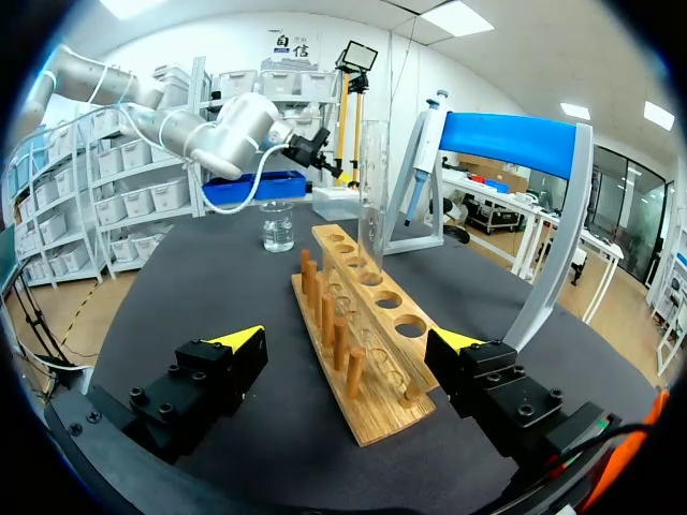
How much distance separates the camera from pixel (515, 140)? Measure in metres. 0.191 m
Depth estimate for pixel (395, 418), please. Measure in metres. 0.136 m
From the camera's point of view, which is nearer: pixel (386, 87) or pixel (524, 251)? Pixel (524, 251)
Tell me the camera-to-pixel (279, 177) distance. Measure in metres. 2.023 m
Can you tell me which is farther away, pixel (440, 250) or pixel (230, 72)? Pixel (230, 72)
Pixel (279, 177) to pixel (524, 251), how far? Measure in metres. 2.244 m
